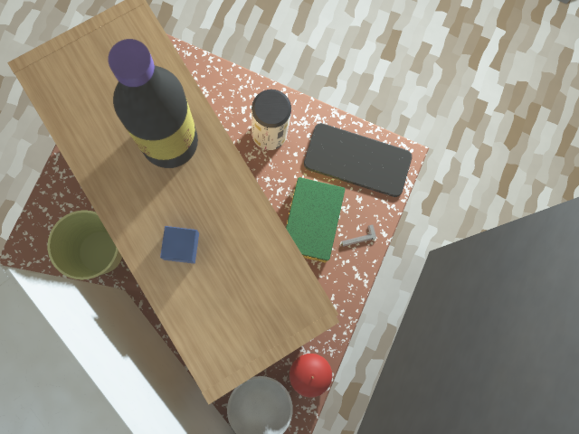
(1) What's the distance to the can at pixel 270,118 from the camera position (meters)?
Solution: Roughly 0.912 m from the viewpoint.
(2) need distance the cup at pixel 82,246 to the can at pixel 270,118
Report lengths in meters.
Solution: roughly 0.337 m
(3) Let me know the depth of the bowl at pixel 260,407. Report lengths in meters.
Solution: Roughly 0.986 m from the viewpoint.
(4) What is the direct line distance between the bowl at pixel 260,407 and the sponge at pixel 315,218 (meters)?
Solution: Estimated: 0.281 m.
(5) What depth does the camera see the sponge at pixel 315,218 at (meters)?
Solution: The camera is 0.991 m from the sponge at pixel 315,218.
